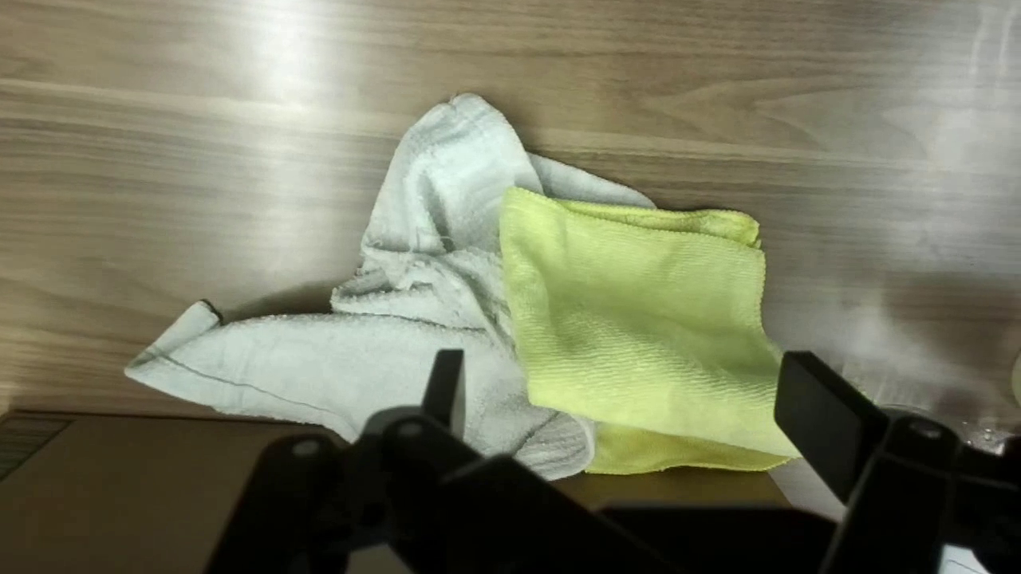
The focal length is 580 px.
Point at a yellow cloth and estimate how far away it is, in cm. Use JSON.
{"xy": [650, 357], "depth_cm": 25.4}
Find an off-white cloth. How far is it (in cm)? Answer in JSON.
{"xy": [317, 369], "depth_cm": 31.8}
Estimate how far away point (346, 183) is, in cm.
32.1
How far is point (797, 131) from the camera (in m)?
0.314
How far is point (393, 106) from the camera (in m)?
0.308
